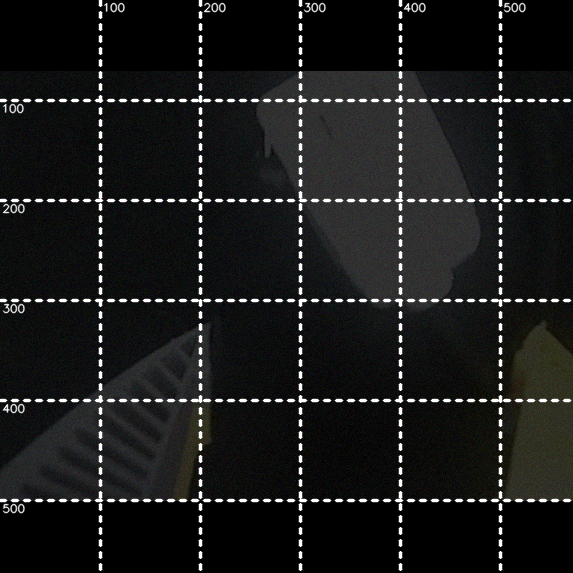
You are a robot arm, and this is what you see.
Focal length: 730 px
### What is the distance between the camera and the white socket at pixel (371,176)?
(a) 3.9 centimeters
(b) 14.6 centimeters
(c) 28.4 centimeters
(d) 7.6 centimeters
(b)

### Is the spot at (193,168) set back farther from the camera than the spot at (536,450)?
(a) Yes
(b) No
(a)

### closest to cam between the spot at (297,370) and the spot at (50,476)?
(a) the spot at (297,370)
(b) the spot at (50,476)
(b)

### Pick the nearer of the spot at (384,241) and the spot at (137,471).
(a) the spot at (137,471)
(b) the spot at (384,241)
(a)

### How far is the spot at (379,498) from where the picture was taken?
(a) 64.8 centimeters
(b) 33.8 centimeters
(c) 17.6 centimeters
(c)

